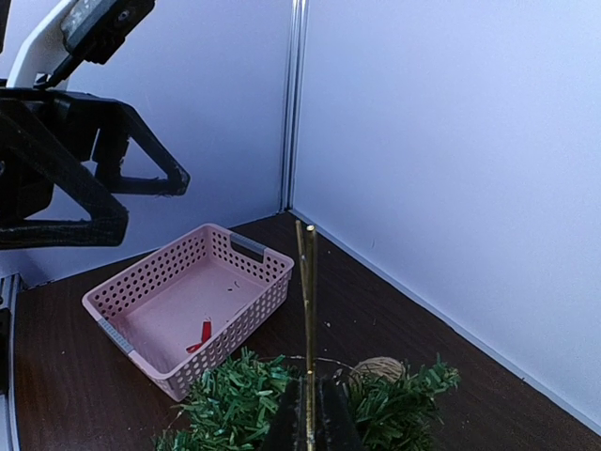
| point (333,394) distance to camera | 3.1 inches |
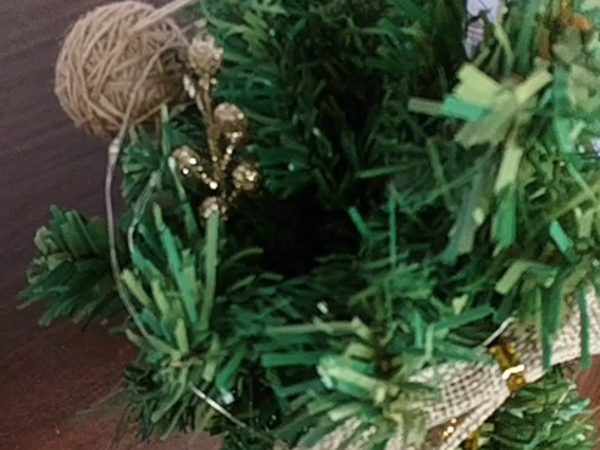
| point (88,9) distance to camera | 15.5 inches |
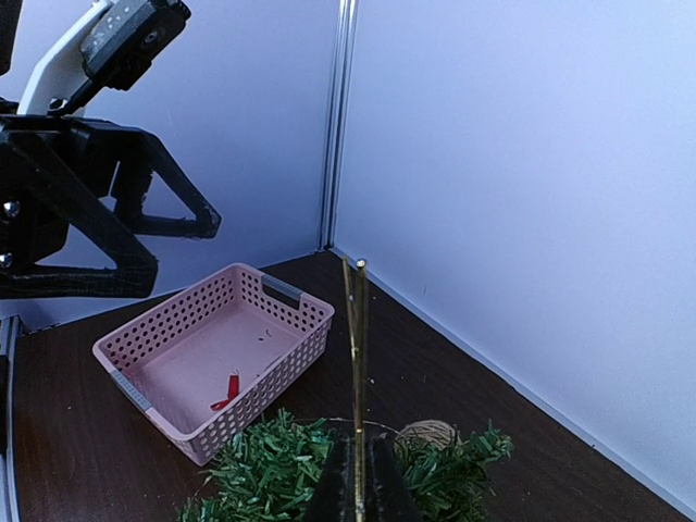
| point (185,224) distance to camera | 8.2 inches |
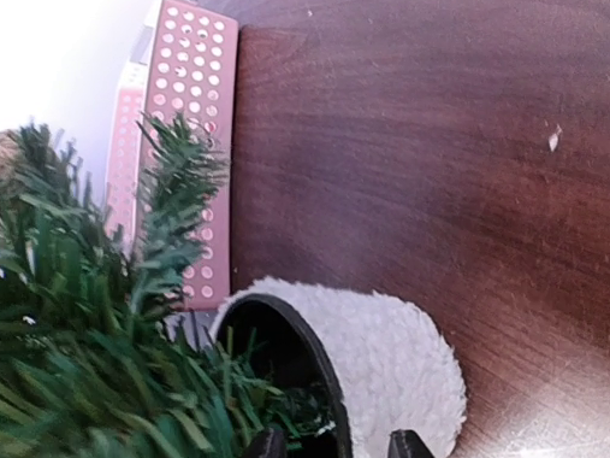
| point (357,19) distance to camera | 8.5 inches |
